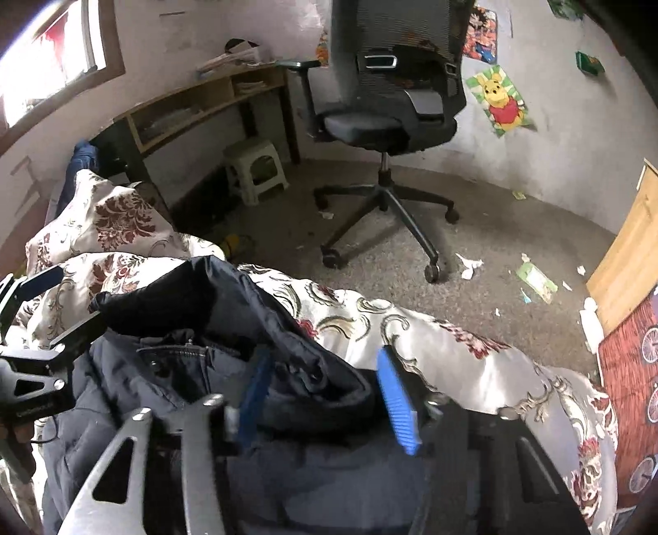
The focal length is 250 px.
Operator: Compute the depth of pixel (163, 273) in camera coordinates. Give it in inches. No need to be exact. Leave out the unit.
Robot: 13
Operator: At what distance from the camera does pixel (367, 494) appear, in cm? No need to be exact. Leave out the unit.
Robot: 12
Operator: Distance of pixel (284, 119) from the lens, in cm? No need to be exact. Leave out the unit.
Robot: 132
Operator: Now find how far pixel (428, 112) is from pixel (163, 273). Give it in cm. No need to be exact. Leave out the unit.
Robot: 69
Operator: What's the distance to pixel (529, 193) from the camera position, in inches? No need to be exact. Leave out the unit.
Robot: 44
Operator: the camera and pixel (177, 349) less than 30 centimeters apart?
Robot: Yes.
